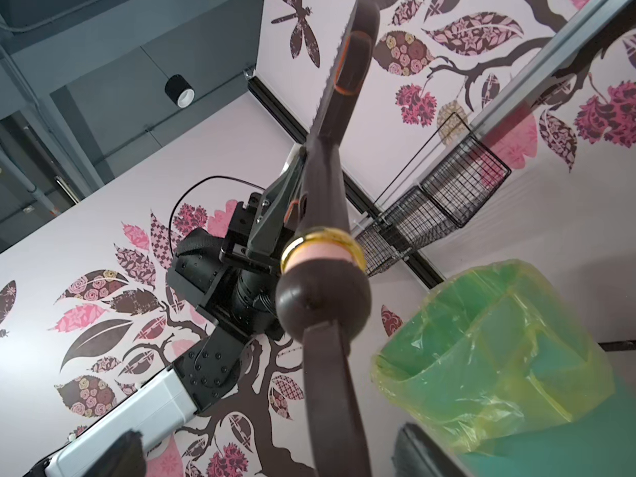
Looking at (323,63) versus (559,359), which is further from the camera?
(323,63)

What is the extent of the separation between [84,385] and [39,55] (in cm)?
198.5

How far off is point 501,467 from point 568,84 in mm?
470

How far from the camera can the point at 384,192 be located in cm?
89.0

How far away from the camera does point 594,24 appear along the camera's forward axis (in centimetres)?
44.6

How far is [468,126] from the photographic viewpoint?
618 mm

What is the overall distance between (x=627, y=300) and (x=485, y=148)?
13.20 inches

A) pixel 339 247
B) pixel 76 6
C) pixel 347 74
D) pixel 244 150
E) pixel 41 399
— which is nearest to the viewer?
pixel 339 247

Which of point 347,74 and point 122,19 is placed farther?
point 122,19

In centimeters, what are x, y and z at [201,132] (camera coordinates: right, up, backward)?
(-32.2, 27.2, -90.8)

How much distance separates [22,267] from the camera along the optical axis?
0.691 metres

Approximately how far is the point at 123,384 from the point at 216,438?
0.227 m

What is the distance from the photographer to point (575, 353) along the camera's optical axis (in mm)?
390

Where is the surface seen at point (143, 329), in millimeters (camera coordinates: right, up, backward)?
(-395, -192, -718)

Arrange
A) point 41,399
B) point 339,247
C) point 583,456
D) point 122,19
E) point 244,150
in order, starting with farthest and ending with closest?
point 122,19
point 244,150
point 41,399
point 583,456
point 339,247

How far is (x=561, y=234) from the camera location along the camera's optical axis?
0.661m

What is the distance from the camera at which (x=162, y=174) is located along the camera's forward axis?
841 millimetres

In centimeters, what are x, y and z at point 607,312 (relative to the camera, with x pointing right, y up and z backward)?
(49.8, -12.4, -68.3)

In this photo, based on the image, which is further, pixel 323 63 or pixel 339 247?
pixel 323 63

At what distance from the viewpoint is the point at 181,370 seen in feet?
1.067

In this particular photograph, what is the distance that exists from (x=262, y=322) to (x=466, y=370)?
224 mm

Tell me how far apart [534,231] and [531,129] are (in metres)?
0.185

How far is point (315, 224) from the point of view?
0.145 meters
